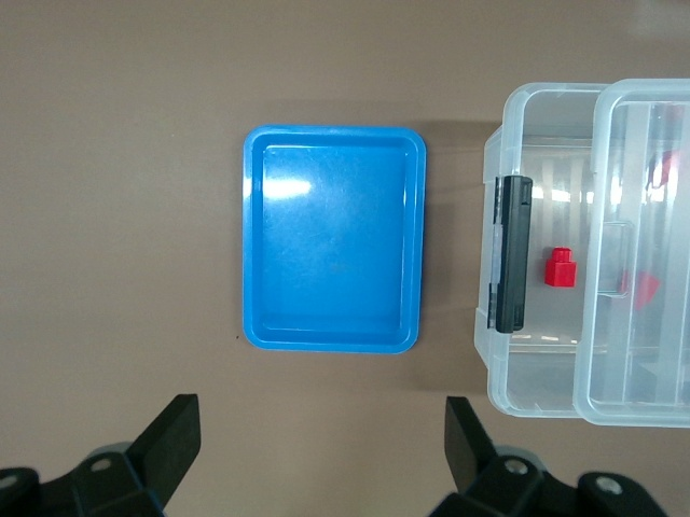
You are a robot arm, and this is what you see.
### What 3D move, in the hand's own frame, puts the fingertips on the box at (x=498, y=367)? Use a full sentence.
In gripper coordinates, the offset from the fingertips to the box at (x=498, y=367) is 187 millimetres to the right, 90 millimetres down and 322 millimetres forward.

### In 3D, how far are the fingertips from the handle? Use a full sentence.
Measured at the fingertips, my distance to the handle is 371 millimetres.

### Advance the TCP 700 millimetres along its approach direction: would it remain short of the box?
no

